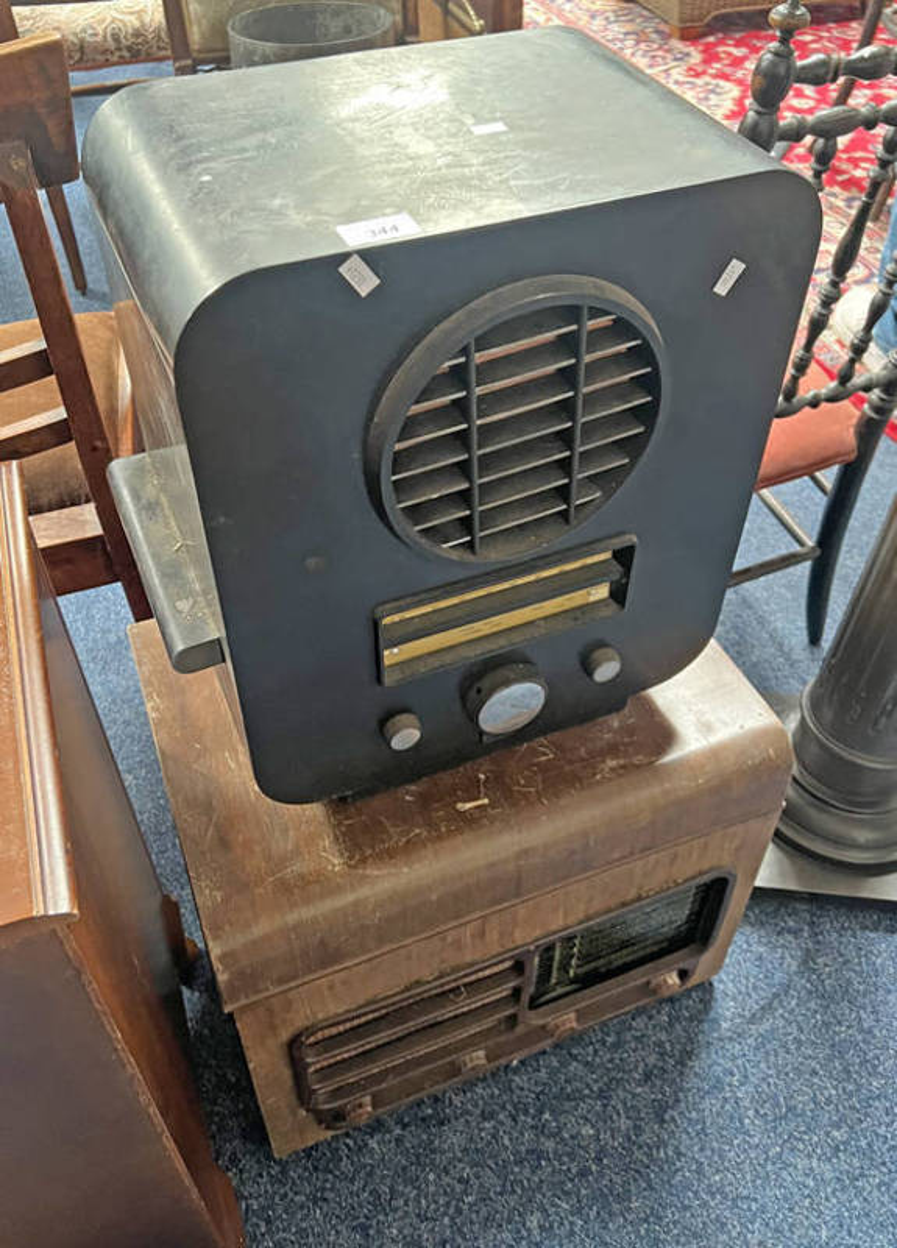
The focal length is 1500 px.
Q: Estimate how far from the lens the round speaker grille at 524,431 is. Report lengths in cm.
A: Approx. 96 cm
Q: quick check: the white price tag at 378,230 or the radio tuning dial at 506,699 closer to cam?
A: The white price tag
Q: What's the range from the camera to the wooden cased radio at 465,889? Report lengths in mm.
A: Approx. 1184 mm
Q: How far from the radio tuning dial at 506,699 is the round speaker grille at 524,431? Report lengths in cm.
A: Approx. 23 cm
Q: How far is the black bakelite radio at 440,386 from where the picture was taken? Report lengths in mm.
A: Approx. 920 mm
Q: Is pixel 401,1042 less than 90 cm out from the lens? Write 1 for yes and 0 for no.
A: 0
